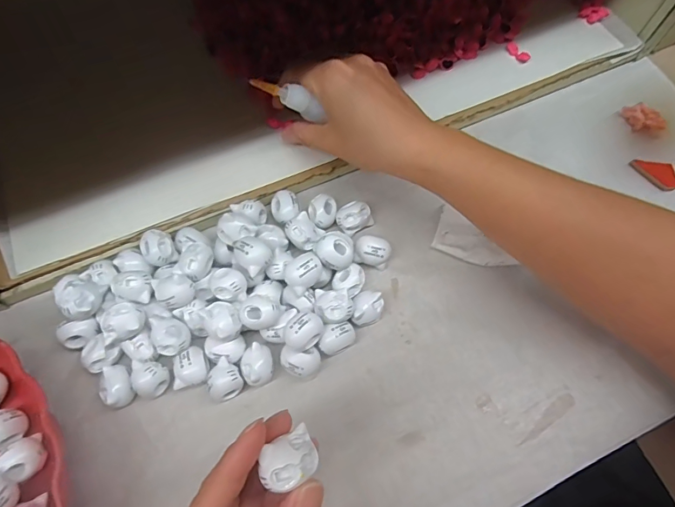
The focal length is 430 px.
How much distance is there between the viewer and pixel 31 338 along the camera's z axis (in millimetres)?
288

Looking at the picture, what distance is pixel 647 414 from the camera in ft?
0.863

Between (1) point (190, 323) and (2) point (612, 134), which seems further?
(2) point (612, 134)

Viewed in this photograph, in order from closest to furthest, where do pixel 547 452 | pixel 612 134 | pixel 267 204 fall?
pixel 547 452 → pixel 267 204 → pixel 612 134

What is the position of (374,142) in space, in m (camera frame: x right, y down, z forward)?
(0.023, -0.068, 0.263)

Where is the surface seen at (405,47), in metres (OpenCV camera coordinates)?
(0.056, -0.170, 0.352)

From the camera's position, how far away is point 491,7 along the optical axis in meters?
0.373

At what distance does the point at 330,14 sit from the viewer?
35.6 cm

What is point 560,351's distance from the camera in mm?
283

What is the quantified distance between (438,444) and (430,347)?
5.9 centimetres

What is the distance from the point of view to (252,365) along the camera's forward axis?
10.41 inches

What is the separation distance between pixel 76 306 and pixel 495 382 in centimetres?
26.9

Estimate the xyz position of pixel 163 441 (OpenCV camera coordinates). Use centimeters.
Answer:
(-10.8, 11.6, 26.4)

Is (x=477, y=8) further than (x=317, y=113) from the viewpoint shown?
Yes

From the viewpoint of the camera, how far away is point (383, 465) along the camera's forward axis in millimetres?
260

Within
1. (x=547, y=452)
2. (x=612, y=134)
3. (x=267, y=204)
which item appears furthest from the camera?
(x=612, y=134)

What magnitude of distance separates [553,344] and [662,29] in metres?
0.295

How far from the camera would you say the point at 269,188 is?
0.320m

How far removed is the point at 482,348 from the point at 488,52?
251 mm

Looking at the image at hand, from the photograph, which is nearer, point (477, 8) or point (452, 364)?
point (452, 364)

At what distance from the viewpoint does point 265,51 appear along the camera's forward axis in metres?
0.342

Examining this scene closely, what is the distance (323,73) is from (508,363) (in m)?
0.222

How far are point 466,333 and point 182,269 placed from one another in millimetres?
195
